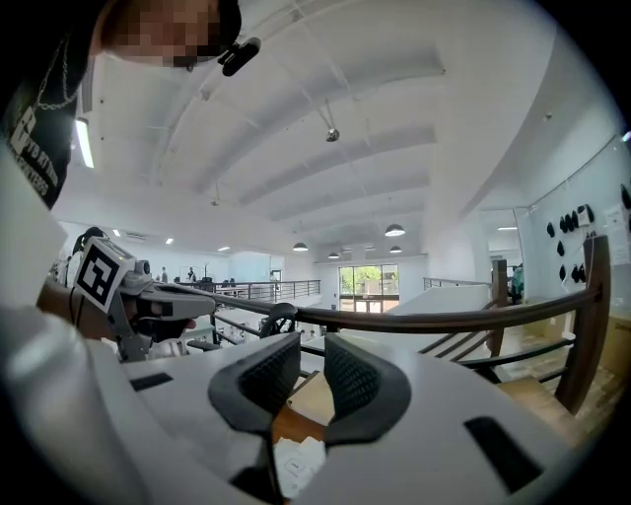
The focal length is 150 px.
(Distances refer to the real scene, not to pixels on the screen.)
> Next, the distance between pixel <193, 342> and pixel <323, 186>.
My estimate is 4156mm.
> What is the true 3D distance from pixel <293, 310> to pixel <213, 302>?
Straight line: 500mm.
> From where the camera sits, does pixel <293, 310> lie nearer than pixel <213, 302>?
nope
> What's the depth to pixel <178, 287>?
185mm.
> Could you tell me how far apart pixel <385, 325> and pixel <424, 203> really are?
It's about 5261mm.
> Pixel <424, 203> and pixel <385, 325>: which of them is farther from the lens?
My answer is pixel <424, 203>.
